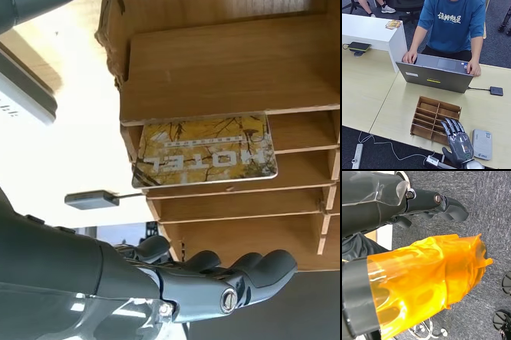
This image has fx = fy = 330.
Is the point at column 236, row 150 nearer the camera than the rack near column 241, row 66 is?
A: Yes B: No
A
Is the point at column 336, row 261 nearer the camera than the point at column 27, row 119 is?
A: Yes B: No
A
Is the point at column 75, row 22 nearer the camera than the point at column 155, row 116 is?
A: Yes B: No
B
Is the point at column 142, row 179 nearer the camera than the point at column 308, row 14 is?
A: No B: Yes
B
Determine the distance from the point at column 142, row 179 to the rack near column 241, row 66.
A: 0.6 inches B: 1.3 inches C: 6.0 inches D: 2.8 inches
D
